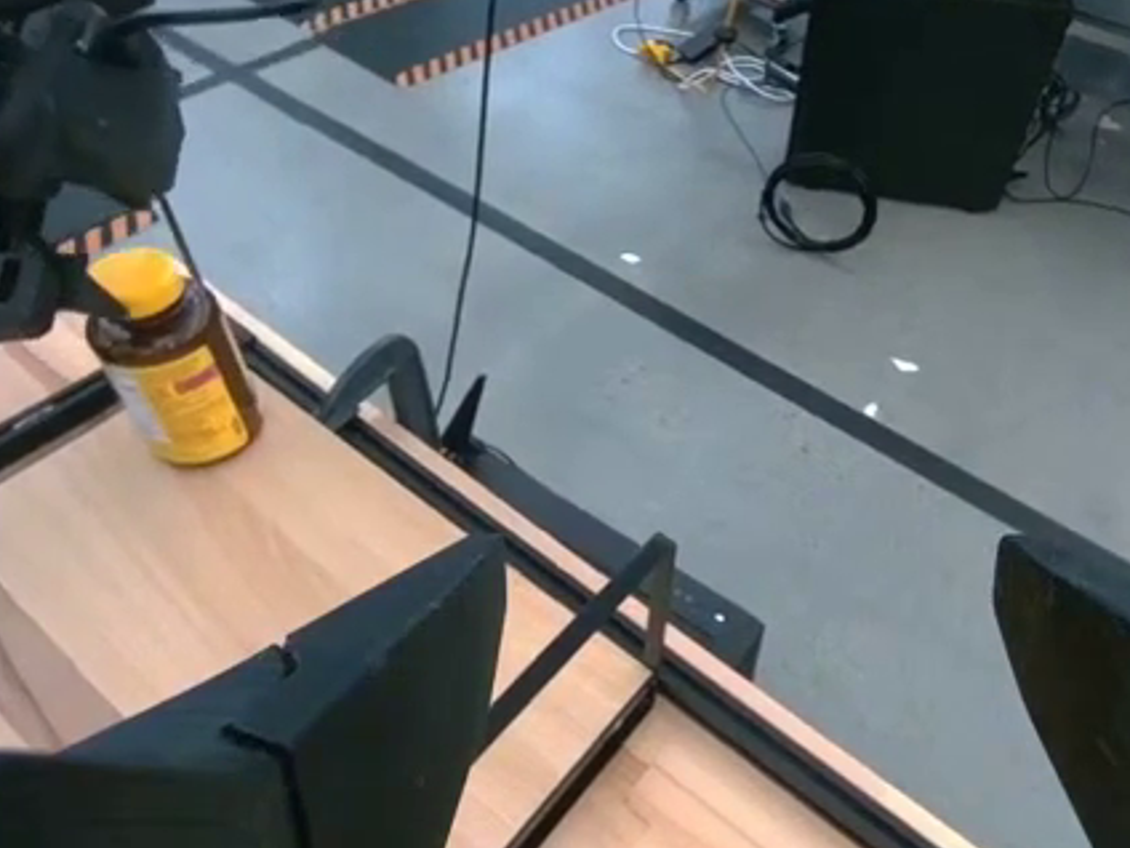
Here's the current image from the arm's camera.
Judging by the image, how wide do you think the yellow cap @ 137,276 is in meters? Number only.
Answer:
0.042
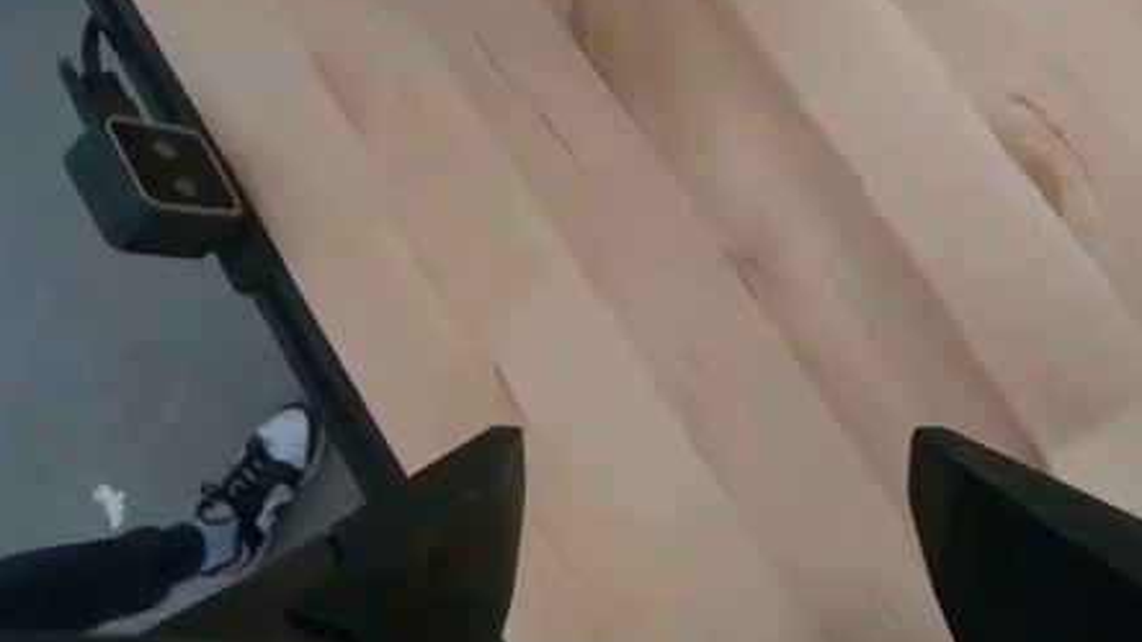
Judging by the image, how wide do you think the small black box @ 148,171 is in meters? Number only.
Answer:
0.055
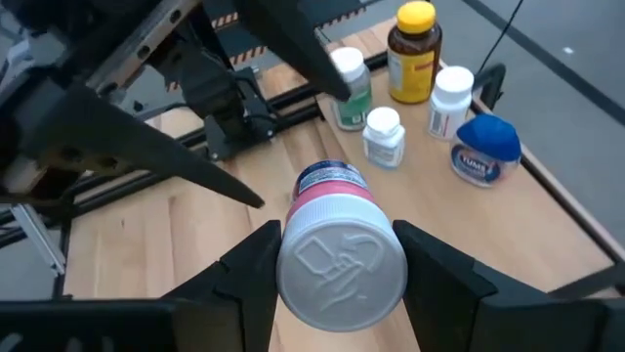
Judging by the image, how wide do you think the white bottle @ 450,98 is in meters? Number only.
Answer:
0.047
